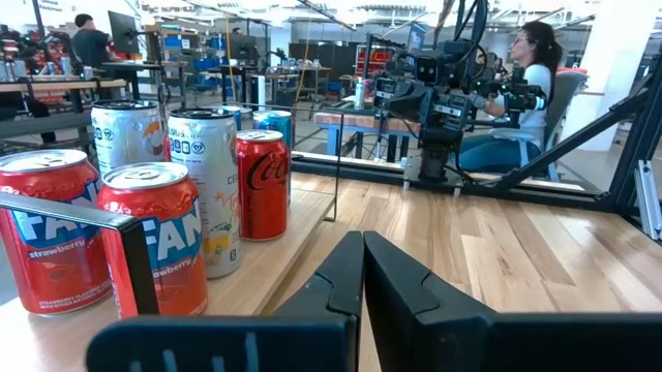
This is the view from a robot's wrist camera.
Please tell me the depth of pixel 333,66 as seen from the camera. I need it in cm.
448.6 centimetres
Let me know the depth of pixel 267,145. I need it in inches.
14.2 inches
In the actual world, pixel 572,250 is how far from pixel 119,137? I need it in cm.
61.4 centimetres
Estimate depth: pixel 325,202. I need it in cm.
52.6 centimetres
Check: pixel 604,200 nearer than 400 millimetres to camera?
no
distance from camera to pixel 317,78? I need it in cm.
446.5 centimetres
